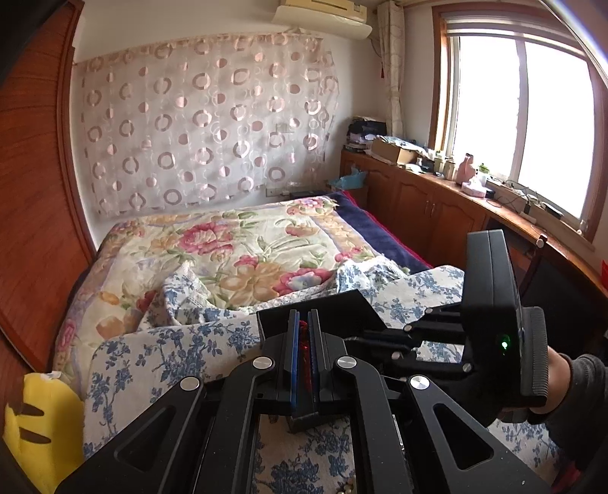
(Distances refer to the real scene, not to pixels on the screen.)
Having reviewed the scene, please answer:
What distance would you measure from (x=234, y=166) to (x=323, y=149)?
2.772ft

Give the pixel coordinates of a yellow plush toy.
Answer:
(41, 426)

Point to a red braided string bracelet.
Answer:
[304, 328]

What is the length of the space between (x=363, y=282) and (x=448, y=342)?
569 millimetres

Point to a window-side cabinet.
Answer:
(436, 205)

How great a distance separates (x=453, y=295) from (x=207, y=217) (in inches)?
47.33

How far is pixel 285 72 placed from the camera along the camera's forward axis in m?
1.50

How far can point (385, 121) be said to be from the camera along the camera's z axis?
1825mm

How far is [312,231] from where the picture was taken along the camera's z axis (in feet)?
3.71

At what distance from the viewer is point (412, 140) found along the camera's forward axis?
1756 mm

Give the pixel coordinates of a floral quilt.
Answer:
[235, 242]

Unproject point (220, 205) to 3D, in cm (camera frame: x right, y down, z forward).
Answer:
(-74.0, -47.6, 196.4)

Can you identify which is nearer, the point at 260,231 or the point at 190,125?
the point at 260,231

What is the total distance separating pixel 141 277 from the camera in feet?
2.48

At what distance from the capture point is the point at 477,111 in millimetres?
1166

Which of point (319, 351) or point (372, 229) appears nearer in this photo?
point (319, 351)

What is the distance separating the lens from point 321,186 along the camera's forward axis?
86.55 inches

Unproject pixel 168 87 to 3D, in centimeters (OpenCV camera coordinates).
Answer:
(-104.9, -132.7, 121.6)

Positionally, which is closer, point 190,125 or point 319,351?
point 319,351

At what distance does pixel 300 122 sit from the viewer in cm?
180.3

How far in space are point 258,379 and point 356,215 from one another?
1.29m
